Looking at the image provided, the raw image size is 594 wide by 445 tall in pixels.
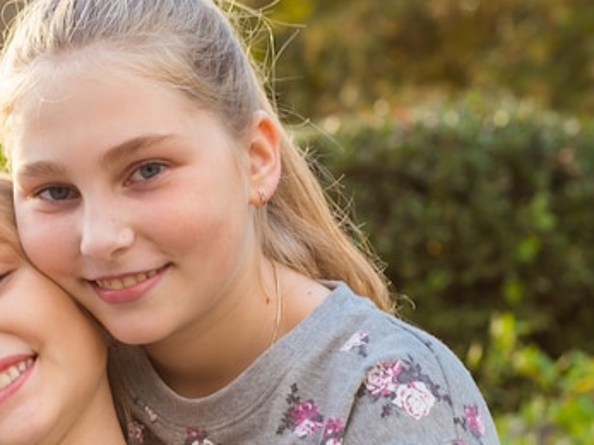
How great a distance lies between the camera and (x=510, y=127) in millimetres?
5245

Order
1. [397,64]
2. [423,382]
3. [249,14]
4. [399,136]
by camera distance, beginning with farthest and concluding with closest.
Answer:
[397,64] → [399,136] → [249,14] → [423,382]

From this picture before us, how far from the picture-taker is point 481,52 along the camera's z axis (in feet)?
37.5

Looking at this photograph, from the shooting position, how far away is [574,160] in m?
5.32

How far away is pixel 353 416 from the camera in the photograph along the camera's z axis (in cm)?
174

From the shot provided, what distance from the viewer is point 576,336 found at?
5505mm

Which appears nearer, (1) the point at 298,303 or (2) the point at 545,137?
(1) the point at 298,303

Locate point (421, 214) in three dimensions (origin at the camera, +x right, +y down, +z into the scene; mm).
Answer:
(465, -28, 5008)

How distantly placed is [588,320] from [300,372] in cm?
383

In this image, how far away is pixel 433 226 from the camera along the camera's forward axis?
5.03 meters

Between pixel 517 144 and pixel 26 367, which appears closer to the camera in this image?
pixel 26 367

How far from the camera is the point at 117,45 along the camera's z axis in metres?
1.81

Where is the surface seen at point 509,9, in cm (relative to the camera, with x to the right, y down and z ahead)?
(178, -179, 1136)

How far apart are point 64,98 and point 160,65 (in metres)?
0.14

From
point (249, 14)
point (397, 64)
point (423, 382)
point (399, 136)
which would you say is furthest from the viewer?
point (397, 64)

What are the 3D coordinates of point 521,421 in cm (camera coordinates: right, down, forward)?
(65, 58, 388)

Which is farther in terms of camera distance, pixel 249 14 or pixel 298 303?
pixel 249 14

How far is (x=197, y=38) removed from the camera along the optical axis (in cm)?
193

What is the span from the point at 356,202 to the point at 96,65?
128 inches

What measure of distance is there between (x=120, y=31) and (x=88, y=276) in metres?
0.34

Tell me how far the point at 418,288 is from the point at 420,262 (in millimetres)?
98

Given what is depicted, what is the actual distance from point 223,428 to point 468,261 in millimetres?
3310

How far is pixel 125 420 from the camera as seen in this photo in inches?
80.7
